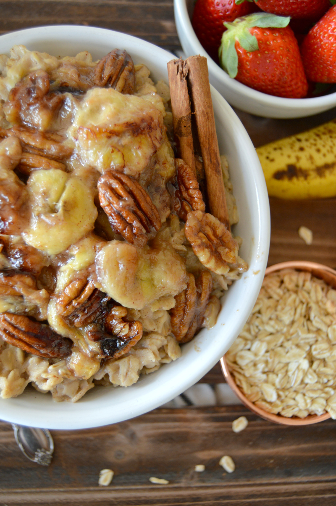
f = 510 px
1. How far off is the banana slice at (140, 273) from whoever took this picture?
about 18.2 centimeters
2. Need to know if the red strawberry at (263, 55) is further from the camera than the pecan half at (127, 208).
yes
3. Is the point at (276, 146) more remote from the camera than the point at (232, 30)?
yes
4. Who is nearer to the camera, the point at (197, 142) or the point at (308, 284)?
the point at (197, 142)
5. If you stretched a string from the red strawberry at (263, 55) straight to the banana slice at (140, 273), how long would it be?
about 11.4 centimeters
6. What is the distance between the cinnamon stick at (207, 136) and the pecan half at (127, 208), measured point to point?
about 4.9 centimeters
